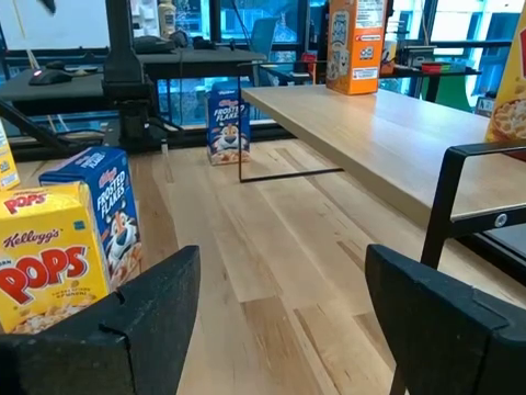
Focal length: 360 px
In the direction the fingers point, how far is the orange box near 357,15 ahead of the jaws?
a: 0.200 m
b: 0.374 m
b
Euclidean distance, fingertips → the blue cereal box near 99,168?
a: 2.063 m
b: 0.241 m
c: 0.492 m
d: 1.008 m
b
Determine the left-right offset of the yellow cereal box near 29,228 from the fingertips.
a: left by 0.158 m
b: right by 0.158 m
a
